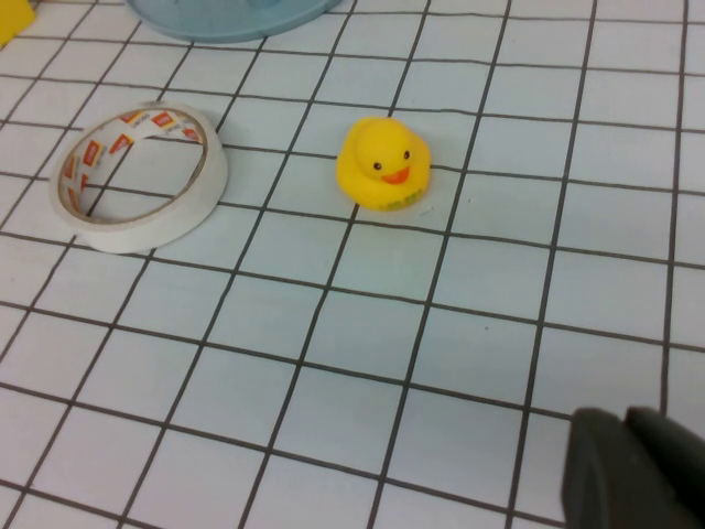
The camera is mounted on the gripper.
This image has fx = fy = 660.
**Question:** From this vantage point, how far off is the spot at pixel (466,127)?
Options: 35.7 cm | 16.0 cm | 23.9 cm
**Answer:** 35.7 cm

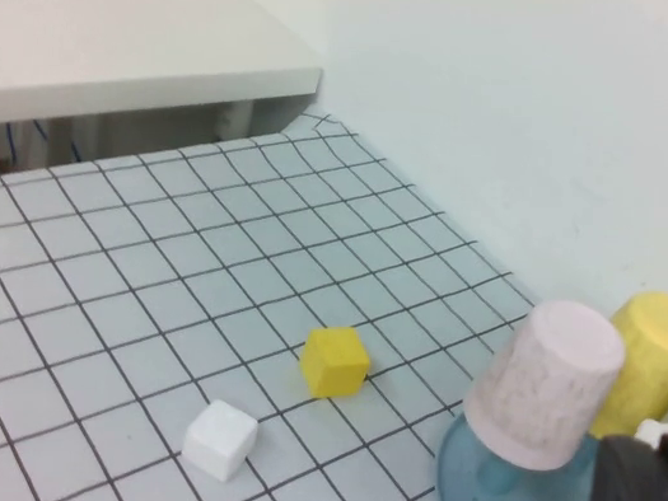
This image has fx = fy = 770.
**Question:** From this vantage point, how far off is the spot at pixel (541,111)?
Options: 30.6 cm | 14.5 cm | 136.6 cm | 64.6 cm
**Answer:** 64.6 cm

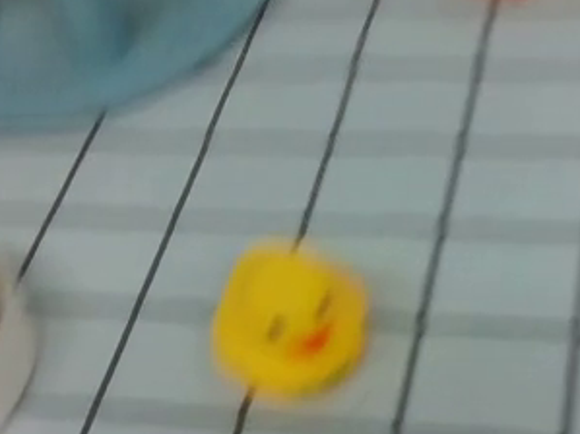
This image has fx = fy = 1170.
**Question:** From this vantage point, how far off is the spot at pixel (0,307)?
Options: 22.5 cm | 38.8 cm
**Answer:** 38.8 cm

